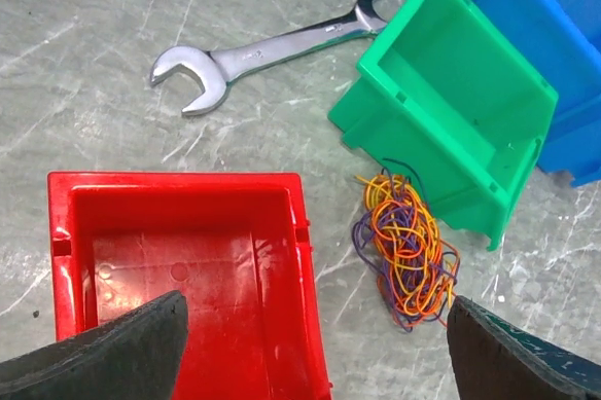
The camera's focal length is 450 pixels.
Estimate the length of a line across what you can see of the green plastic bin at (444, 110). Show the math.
Actual size ≈ 12.5 cm
Opposite edges: (410, 176), (513, 47)
Size in the image = √((513 - 410)² + (176 - 47)²) = 165 px
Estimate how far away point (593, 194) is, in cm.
47.5
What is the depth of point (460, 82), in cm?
37.9
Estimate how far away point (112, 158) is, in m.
0.278
